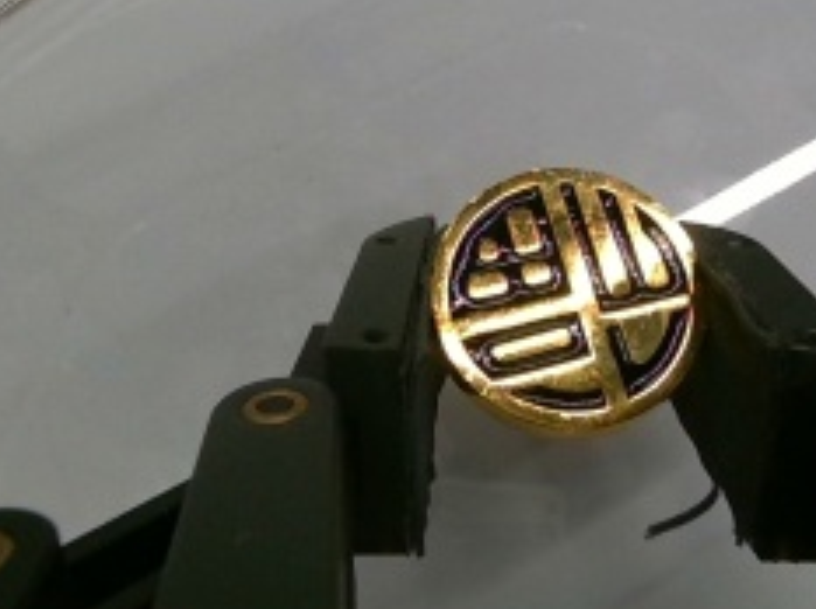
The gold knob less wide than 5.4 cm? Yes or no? Yes
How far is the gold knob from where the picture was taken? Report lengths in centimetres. 8.5 cm
